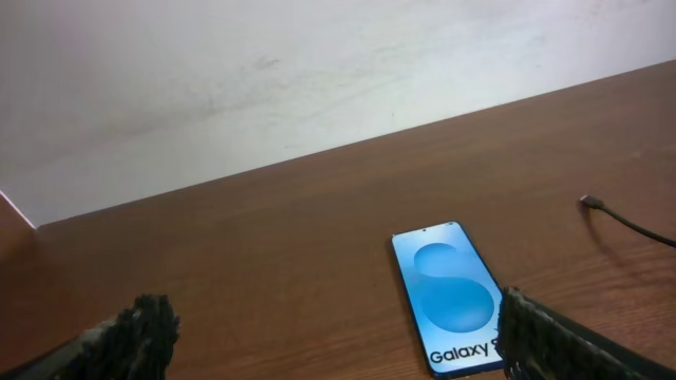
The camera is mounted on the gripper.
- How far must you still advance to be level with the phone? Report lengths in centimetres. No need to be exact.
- Around 16 cm
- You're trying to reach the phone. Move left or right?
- Right
